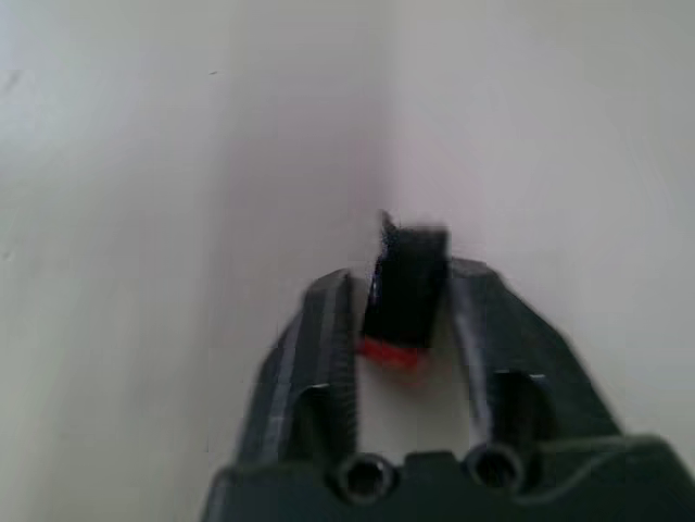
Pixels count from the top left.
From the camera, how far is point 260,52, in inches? 4.7in
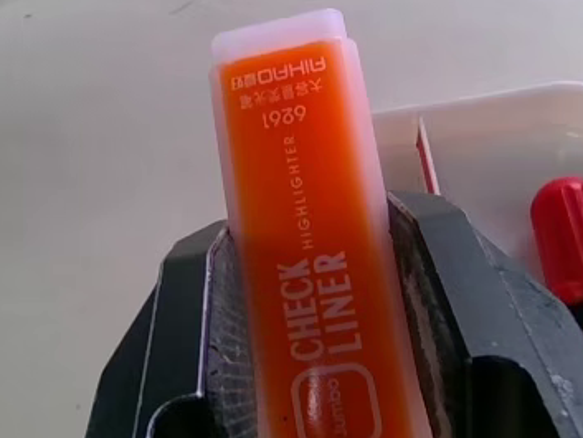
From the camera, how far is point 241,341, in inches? 3.5in
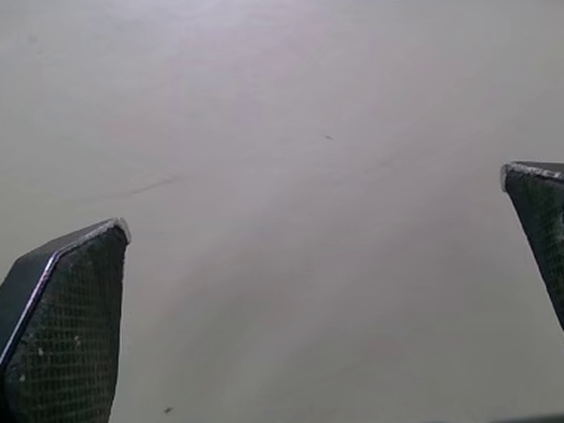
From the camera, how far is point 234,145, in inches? 7.6in
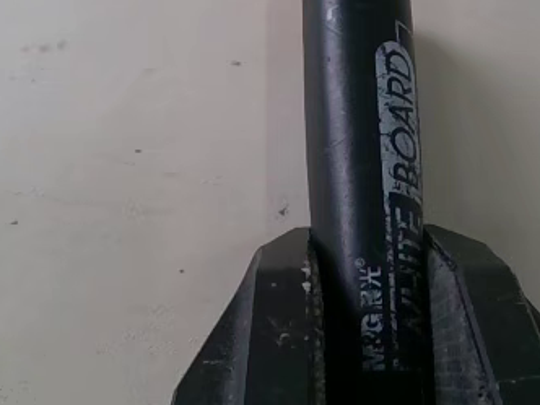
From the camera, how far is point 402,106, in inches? 3.7in
